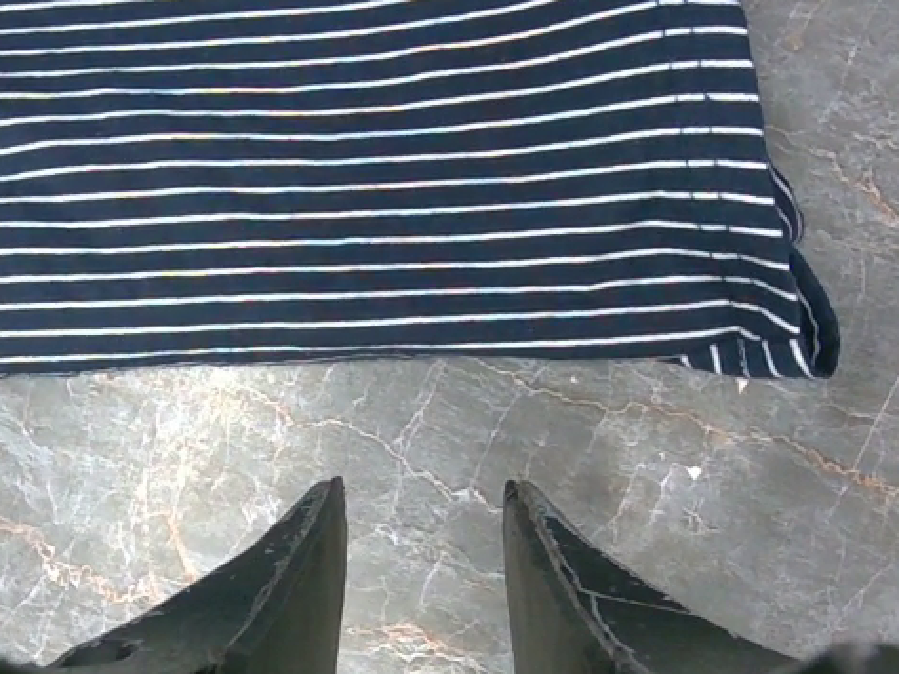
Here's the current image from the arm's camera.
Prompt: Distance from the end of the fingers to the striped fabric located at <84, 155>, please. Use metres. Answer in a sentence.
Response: The gap is 0.129 m.

